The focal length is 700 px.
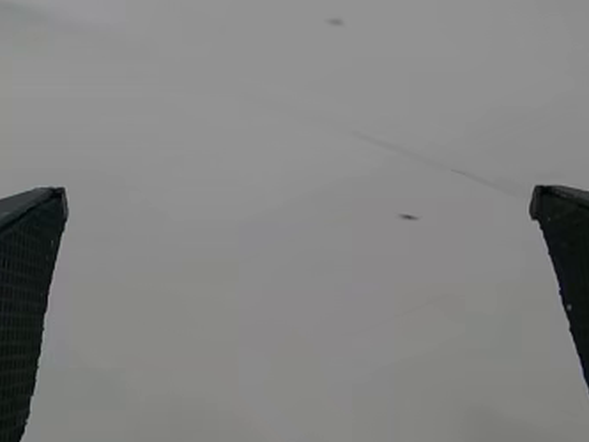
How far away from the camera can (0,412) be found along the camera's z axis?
7.5 centimetres

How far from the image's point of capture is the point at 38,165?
263mm

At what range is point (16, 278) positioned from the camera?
0.08m

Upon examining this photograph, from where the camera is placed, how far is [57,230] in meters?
0.10
